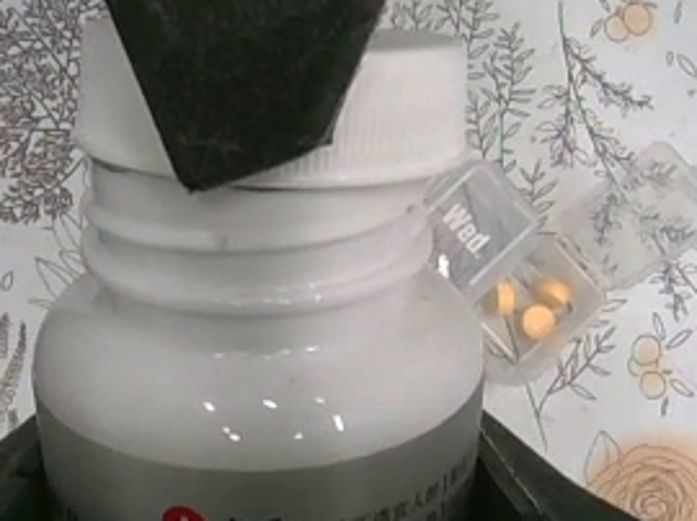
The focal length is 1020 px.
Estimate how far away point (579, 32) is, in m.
0.32
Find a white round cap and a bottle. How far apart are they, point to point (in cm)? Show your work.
White round cap: at (398, 127), depth ~ 9.3 cm
Bottle: at (262, 370), depth ~ 9.6 cm
Gap across the image ~ 2.6 cm
Depth gap = 9.6 - 9.3 = 0.3 cm
Straight-line distance = sqrt(gap across the image**2 + depth gap**2) = sqrt(2.6**2 + 0.3**2) = 2.6 cm
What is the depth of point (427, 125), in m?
0.10
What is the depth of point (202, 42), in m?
0.08
